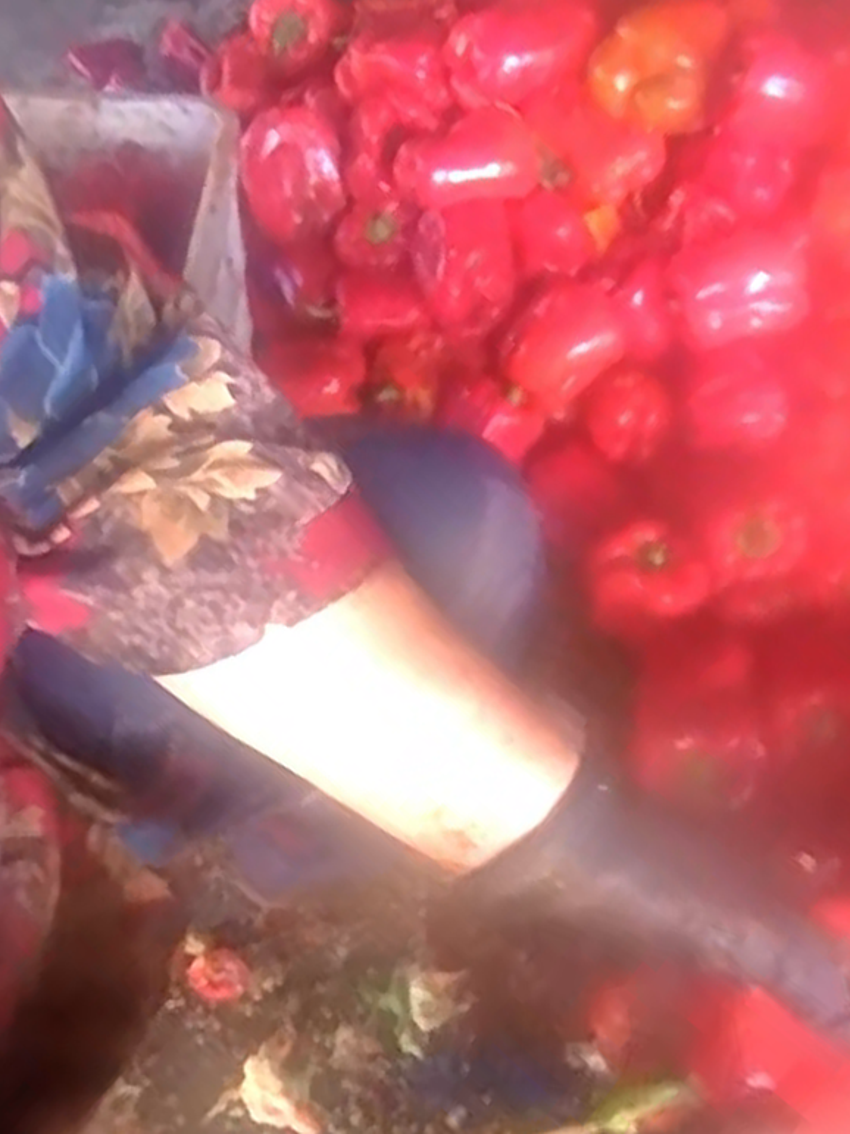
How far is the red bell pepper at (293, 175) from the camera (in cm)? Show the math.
Edges: (292, 106), (292, 244)
Physical size ≈ 12.6 cm
Size in the image = 244 - 106 = 138 px
Focal length ≈ 1110 px
Depth = focal length · physical size / size in the image = 1110 · 12.6 / 138 = 101.3 cm
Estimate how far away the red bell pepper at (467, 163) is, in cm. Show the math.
Edges: (393, 166), (540, 148)
Physical size ≈ 12.5 cm
Size in the image = √((540 - 393)² + (166 - 148)²) = 148 px
Depth = focal length · physical size / size in the image = 1110 · 12.5 / 148 = 93.8 cm
